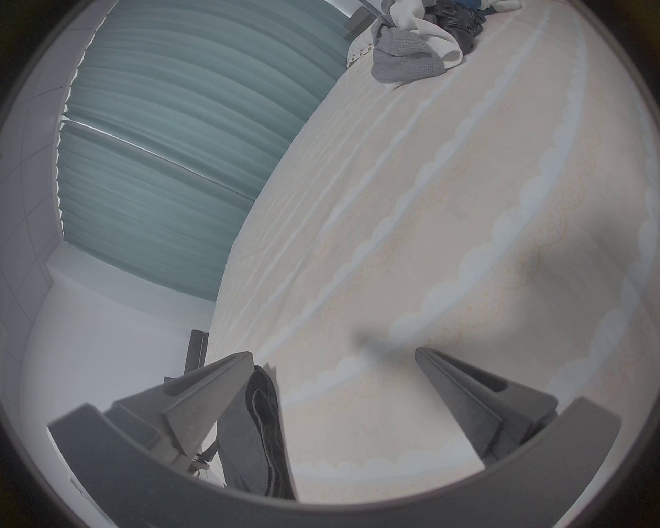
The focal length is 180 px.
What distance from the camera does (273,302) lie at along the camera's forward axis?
27.3 cm

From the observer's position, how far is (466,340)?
73mm

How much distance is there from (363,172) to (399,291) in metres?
0.15

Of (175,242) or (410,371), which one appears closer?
(410,371)

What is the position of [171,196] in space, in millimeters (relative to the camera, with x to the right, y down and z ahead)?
(-1422, -614, 1210)

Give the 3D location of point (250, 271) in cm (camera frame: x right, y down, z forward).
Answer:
(-21.7, 1.8, 46.8)

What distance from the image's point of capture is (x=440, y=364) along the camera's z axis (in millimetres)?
65

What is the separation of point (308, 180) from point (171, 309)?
97.50 inches

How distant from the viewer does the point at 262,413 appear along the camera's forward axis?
160 mm

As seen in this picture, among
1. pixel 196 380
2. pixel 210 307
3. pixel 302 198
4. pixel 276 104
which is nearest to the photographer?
pixel 196 380

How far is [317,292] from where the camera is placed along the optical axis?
0.615 ft

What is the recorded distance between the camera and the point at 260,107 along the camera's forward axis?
996mm

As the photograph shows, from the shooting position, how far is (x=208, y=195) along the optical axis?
1.33 meters

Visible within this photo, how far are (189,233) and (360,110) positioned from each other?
191.4 centimetres

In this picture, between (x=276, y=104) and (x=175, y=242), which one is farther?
(x=175, y=242)

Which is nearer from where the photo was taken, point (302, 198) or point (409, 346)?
point (409, 346)

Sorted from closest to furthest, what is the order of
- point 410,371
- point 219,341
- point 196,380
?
point 196,380 → point 410,371 → point 219,341

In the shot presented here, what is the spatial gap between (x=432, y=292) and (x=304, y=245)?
0.616 ft

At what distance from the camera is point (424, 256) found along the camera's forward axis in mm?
108

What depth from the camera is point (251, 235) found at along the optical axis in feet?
2.25

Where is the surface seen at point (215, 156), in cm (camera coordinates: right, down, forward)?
(-91.5, -86.6, 114.1)

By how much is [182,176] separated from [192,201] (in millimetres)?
251

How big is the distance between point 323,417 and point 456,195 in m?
0.20
